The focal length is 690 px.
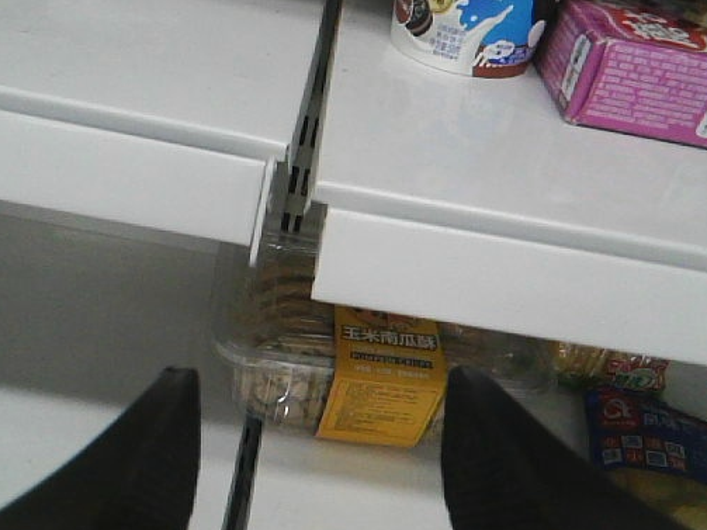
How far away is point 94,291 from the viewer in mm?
588

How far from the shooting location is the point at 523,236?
208mm

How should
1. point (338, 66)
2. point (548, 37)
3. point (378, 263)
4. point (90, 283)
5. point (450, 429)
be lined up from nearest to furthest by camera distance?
point (450, 429) < point (378, 263) < point (338, 66) < point (548, 37) < point (90, 283)

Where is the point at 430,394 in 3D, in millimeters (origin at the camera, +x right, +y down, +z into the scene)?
(50, 84, 455)

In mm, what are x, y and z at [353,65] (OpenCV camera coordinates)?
(0, -84, 292)

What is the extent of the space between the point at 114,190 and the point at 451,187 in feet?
0.35

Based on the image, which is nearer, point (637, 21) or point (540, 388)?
point (637, 21)

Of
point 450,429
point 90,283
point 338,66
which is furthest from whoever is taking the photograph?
point 90,283

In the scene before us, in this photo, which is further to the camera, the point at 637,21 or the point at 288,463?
the point at 288,463

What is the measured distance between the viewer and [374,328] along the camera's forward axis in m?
0.47

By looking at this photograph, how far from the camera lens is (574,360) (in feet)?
1.94

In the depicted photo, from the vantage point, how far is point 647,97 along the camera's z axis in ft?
0.89

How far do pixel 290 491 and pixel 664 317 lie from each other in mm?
320

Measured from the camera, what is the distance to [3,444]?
451mm

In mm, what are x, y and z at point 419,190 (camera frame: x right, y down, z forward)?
(20, -23, 210)

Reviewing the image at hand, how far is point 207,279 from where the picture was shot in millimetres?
632

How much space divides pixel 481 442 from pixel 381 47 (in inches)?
9.87

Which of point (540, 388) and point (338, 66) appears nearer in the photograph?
point (338, 66)

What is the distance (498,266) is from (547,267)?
14mm

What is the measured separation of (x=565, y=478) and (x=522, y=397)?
0.40 m

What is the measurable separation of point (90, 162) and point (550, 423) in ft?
1.50

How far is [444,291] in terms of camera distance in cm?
20.6

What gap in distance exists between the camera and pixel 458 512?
114 millimetres
